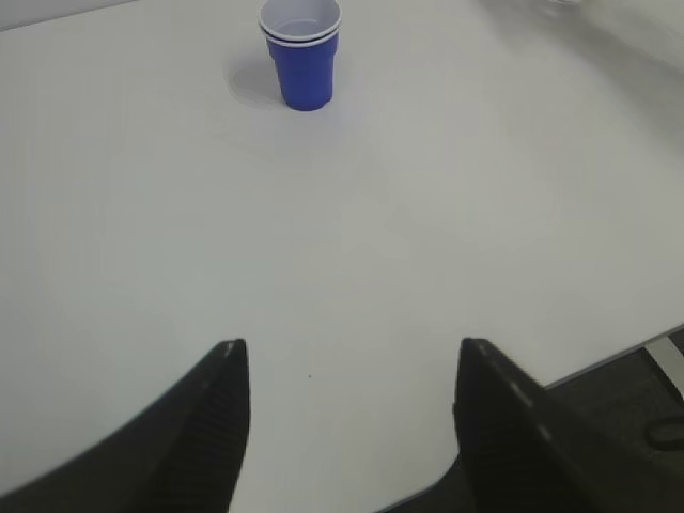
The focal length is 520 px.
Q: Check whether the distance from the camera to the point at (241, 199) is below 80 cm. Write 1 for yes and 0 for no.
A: 1
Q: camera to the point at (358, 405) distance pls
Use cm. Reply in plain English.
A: The point at (358, 405) sits 34.8 cm from the camera.
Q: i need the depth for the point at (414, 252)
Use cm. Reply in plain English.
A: Looking through the camera, the point at (414, 252) is about 41.4 cm away.
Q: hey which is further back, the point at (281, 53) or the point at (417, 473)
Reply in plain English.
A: Ranking the point at (281, 53) and the point at (417, 473) by depth, the farther comes out as the point at (281, 53).
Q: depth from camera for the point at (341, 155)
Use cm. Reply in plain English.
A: In this image, the depth of the point at (341, 155) is roughly 47.6 cm.
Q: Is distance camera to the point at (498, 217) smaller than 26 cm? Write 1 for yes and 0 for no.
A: 0
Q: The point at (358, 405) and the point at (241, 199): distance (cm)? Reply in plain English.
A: The distance of the point at (358, 405) from the point at (241, 199) is about 20.2 cm.
